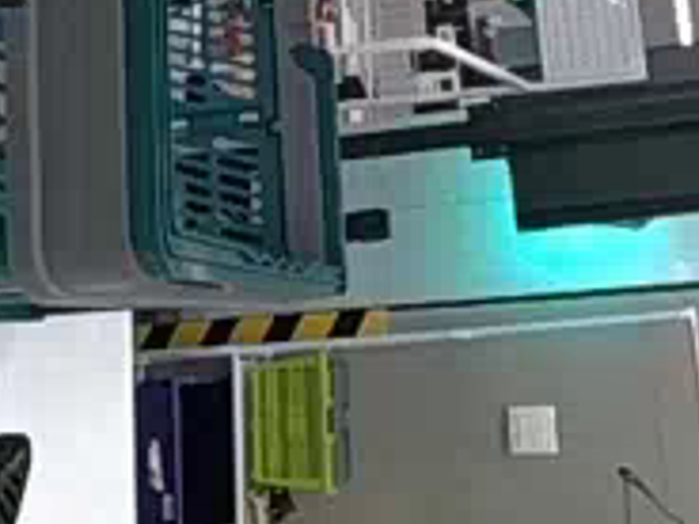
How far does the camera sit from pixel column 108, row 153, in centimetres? 29.1
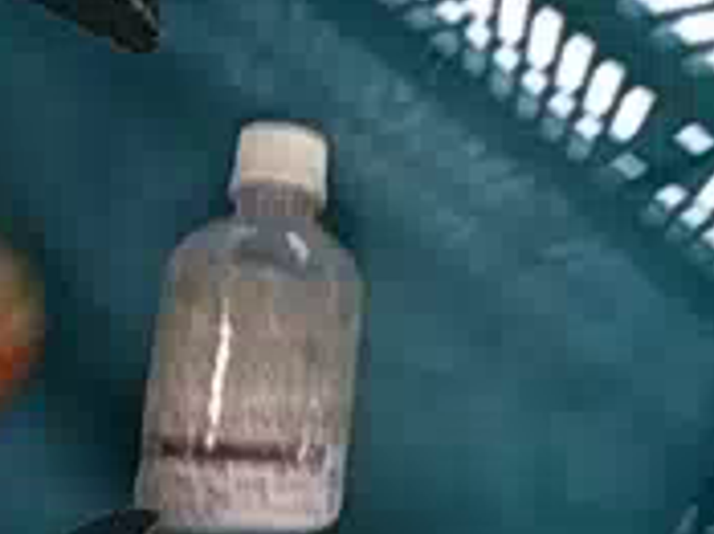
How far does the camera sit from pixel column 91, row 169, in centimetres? 33.7
